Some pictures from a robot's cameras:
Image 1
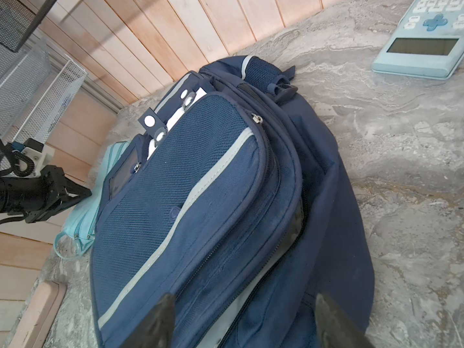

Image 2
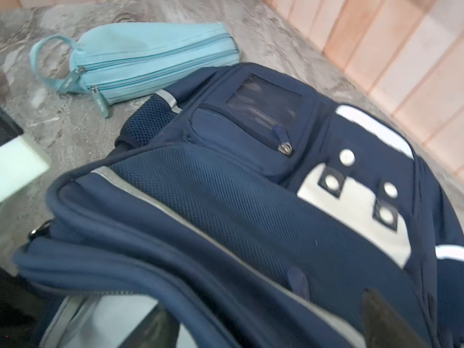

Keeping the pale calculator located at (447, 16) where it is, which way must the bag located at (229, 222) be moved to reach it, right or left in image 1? right
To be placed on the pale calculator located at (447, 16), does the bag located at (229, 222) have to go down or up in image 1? up
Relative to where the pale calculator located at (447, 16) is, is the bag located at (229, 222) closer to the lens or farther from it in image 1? closer
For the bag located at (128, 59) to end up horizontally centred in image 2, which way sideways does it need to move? right
